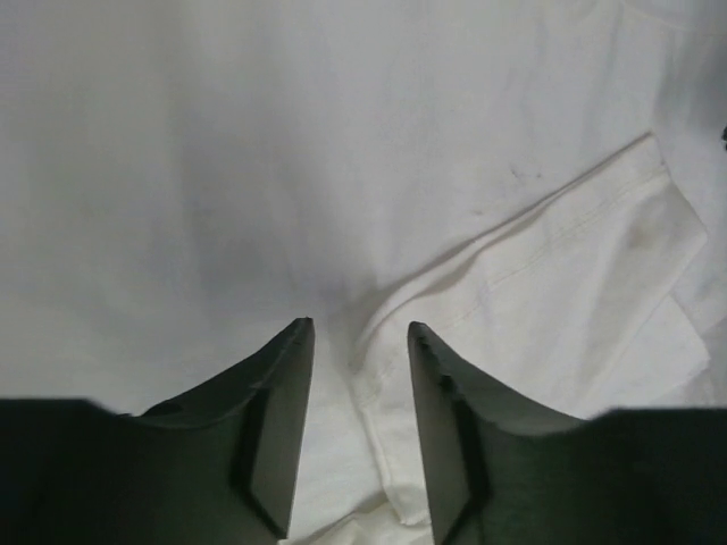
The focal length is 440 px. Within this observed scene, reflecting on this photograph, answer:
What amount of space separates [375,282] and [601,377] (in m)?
0.15

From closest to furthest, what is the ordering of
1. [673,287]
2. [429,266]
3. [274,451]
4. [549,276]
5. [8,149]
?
[274,451] → [8,149] → [429,266] → [549,276] → [673,287]

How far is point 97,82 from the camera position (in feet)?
0.39

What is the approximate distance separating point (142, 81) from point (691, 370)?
1.076 ft

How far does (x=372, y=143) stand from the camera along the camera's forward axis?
154mm

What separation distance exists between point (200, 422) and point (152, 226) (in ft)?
0.29

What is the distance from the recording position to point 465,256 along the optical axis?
0.18 meters

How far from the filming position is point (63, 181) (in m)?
0.12

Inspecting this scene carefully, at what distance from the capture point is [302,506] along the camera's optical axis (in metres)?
0.18

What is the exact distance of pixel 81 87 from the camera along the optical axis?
0.388ft

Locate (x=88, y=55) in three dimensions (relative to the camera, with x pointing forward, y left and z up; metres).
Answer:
(0.117, 0.074, 0.059)

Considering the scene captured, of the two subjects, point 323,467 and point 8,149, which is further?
point 323,467

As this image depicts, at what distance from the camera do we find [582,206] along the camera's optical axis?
0.661ft

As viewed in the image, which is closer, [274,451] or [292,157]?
[274,451]

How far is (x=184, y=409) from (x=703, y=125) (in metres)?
0.27

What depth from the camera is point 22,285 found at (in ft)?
0.41

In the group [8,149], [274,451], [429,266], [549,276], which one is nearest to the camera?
[274,451]

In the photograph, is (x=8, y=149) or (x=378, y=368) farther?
(x=378, y=368)

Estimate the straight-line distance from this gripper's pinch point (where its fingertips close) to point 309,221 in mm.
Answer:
42

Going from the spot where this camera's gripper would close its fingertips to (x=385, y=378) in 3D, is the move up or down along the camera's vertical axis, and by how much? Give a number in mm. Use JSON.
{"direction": "down", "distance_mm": 23}

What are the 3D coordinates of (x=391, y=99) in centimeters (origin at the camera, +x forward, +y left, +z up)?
(15.3, -0.9, 6.1)

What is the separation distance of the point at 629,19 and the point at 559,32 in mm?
39

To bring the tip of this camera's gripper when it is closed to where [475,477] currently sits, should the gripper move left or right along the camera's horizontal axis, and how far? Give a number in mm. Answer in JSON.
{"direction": "right", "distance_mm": 17}

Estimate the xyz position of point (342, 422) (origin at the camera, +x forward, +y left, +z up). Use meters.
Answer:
(0.180, 0.009, -0.060)

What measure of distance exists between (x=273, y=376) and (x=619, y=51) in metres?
0.20

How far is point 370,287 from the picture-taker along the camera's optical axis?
169 mm

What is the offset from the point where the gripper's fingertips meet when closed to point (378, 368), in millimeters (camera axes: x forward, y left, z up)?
(31, -7, -18)
